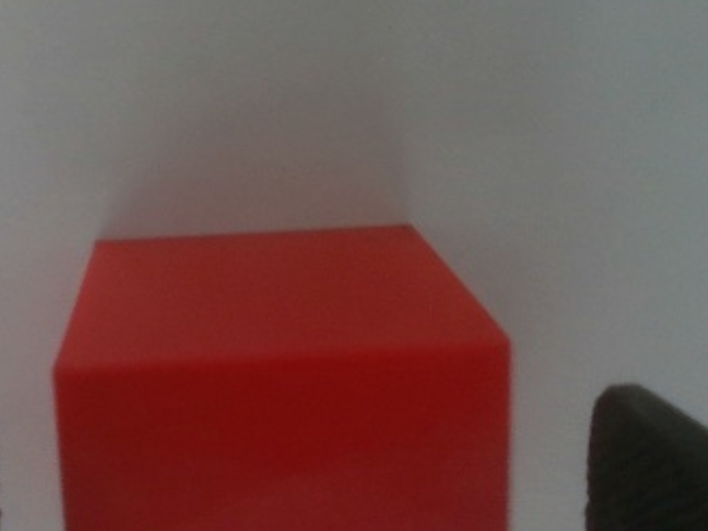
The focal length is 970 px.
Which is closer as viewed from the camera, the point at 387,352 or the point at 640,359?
the point at 387,352

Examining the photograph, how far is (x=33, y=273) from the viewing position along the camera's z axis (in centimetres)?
15.2

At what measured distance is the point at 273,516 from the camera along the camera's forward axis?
10.7cm

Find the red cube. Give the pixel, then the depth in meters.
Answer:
(286, 415), 0.105 meters

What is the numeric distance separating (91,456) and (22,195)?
0.197ft

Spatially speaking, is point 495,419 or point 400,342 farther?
point 495,419

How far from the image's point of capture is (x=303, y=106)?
0.15m

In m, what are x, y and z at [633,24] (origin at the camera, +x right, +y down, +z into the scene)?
(0.044, -0.038, 0.157)

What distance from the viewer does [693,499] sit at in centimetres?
9.6

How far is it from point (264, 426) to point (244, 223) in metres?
0.06

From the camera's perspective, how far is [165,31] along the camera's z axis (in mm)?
146

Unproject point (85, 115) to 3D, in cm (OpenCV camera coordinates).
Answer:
(-4.1, -2.3, 14.7)

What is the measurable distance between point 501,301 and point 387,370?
63 millimetres

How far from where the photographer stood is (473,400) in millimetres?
146

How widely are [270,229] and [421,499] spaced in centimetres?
6.0

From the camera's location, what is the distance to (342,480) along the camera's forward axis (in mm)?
107

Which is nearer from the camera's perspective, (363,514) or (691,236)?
(363,514)

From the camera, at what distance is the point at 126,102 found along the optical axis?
147 millimetres
